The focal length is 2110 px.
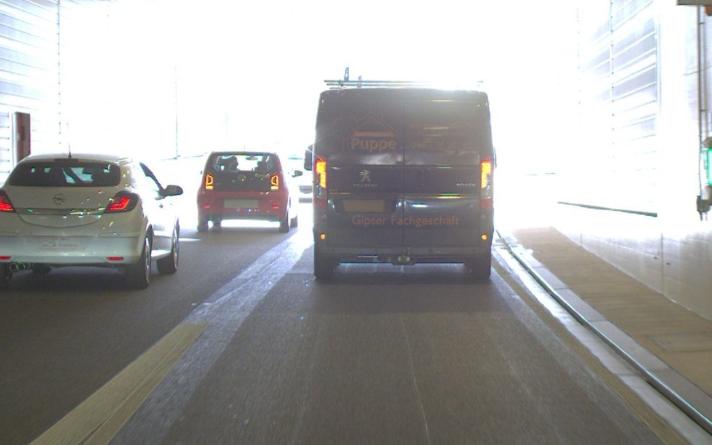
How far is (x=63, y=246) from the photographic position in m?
21.0

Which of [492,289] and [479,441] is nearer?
[479,441]

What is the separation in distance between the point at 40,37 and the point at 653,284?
14.3 meters

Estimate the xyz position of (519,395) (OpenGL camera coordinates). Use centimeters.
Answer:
(99, -104, -1279)

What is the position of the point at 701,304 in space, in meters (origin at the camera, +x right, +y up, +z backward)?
(3.13, -0.74, -19.07)

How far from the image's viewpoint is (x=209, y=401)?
1245 cm

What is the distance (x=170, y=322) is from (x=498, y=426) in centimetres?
701

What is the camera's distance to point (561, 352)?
15431 millimetres

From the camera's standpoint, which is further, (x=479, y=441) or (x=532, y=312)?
(x=532, y=312)

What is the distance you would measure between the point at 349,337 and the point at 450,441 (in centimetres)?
589

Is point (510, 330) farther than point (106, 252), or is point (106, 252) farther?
point (106, 252)

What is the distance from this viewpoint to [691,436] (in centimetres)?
1098

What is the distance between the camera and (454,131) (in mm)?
22603

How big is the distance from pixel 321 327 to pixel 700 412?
588 cm

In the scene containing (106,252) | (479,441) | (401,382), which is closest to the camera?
(479,441)

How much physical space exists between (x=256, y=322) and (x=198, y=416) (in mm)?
6038

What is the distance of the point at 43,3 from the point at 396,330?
17237mm

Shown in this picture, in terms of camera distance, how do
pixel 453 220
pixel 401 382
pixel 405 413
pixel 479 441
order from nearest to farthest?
pixel 479 441
pixel 405 413
pixel 401 382
pixel 453 220

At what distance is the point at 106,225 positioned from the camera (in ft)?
69.2

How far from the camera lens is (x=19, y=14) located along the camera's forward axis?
3137cm

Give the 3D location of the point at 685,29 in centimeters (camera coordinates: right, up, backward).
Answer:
(313, 183, -1994)

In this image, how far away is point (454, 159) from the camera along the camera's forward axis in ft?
74.1

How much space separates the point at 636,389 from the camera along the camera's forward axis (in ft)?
42.9
